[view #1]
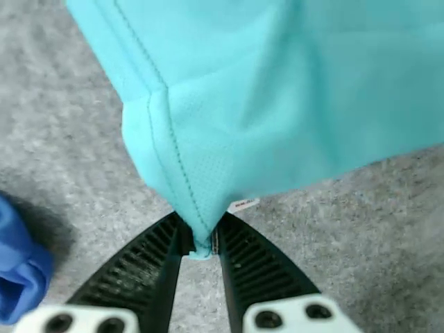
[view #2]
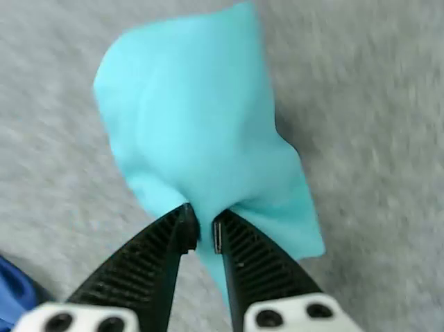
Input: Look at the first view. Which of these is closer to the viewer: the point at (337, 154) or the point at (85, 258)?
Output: The point at (337, 154)
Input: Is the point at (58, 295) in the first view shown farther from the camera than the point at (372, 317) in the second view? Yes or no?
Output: No
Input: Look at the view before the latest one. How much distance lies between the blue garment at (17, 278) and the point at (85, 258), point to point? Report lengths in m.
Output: 0.031 m
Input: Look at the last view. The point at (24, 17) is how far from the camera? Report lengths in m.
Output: 0.252 m
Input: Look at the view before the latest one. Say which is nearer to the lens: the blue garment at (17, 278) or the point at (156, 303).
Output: The point at (156, 303)
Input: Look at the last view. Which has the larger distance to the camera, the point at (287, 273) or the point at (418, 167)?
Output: The point at (418, 167)
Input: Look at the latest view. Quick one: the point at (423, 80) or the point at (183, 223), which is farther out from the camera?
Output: The point at (423, 80)
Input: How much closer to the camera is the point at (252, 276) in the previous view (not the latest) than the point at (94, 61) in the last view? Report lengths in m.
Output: 0.166 m
